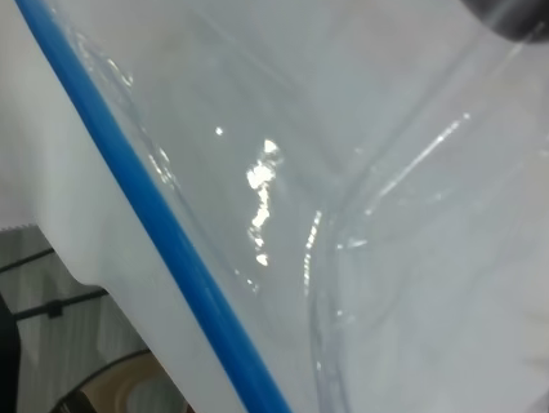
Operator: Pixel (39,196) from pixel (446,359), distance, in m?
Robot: Just about 0.441 metres.
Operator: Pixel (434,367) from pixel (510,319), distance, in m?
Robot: Just about 0.038 metres.
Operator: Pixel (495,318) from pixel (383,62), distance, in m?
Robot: Just about 0.103 metres.
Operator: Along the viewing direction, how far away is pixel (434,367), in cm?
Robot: Roughly 29.3 centimetres from the viewpoint.
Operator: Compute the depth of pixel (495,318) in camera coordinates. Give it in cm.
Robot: Somewhere near 27.3 centimetres.
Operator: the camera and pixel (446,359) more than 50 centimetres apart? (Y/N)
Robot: N
